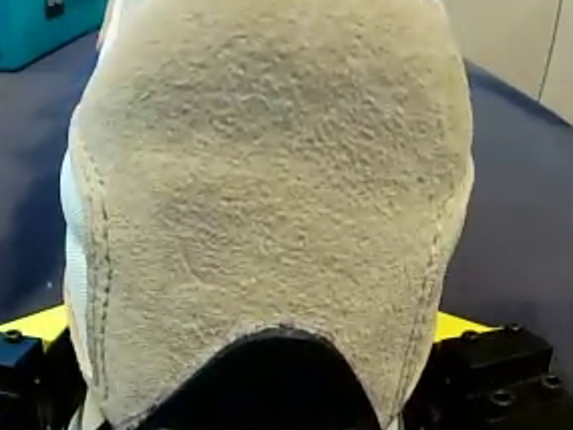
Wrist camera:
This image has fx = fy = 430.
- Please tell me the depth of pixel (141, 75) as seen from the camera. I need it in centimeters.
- 5.8 cm
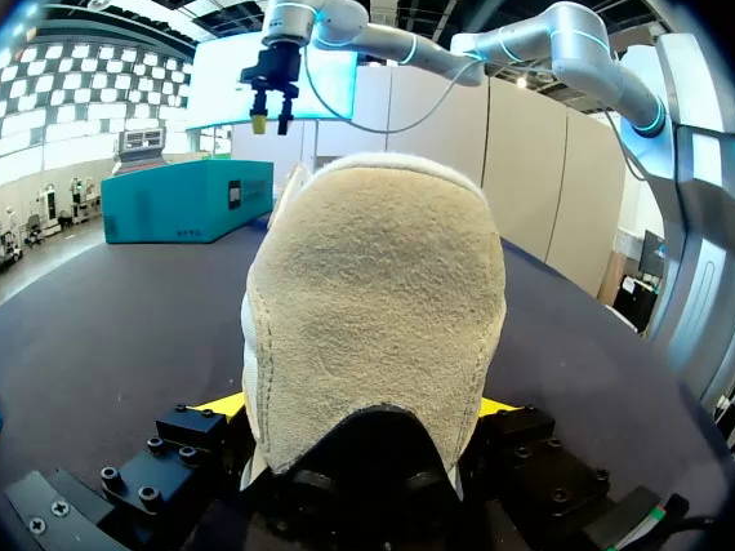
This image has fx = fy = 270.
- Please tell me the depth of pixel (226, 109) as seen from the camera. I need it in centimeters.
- 122.6 cm
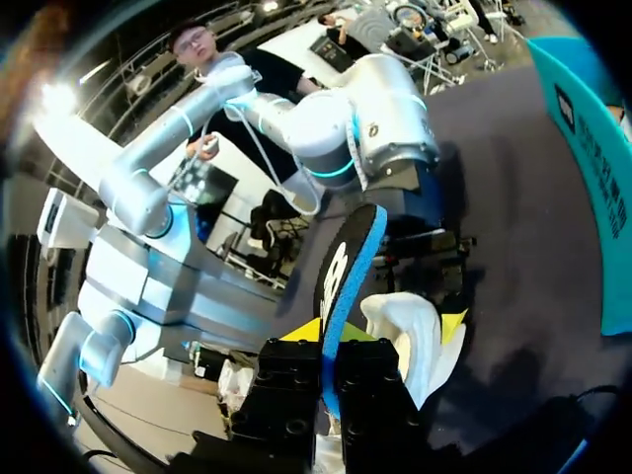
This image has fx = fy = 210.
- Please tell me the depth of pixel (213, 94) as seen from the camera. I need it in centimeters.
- 35.3 cm
